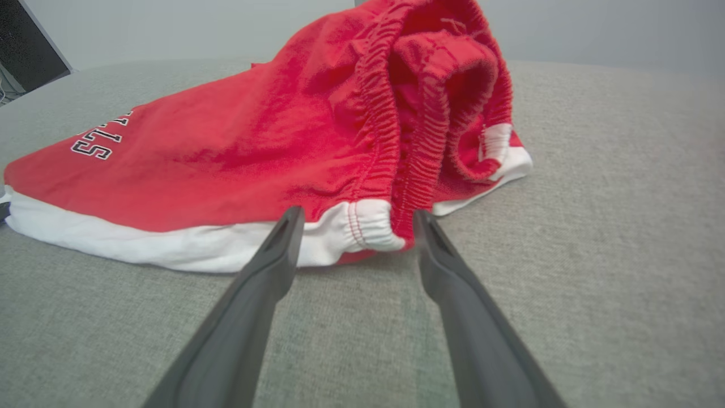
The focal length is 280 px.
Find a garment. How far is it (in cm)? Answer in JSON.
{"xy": [255, 130], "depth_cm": 16.2}
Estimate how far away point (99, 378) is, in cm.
11.3
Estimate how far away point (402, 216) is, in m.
0.120
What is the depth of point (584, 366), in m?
0.098
